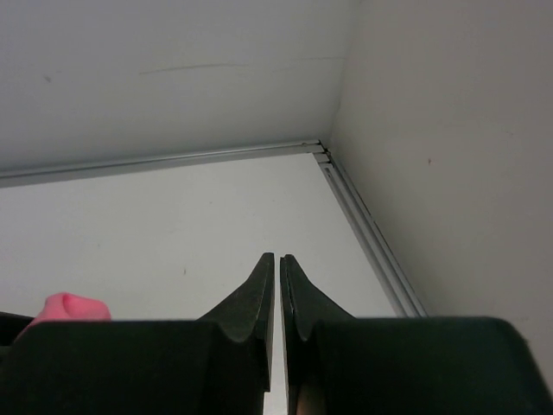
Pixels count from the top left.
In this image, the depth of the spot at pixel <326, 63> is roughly 635 mm.
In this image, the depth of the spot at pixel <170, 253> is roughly 501 mm.
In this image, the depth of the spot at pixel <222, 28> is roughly 536 mm.
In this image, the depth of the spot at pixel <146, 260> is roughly 489 mm.
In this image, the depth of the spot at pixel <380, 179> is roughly 601 mm.
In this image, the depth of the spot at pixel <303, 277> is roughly 114 mm.
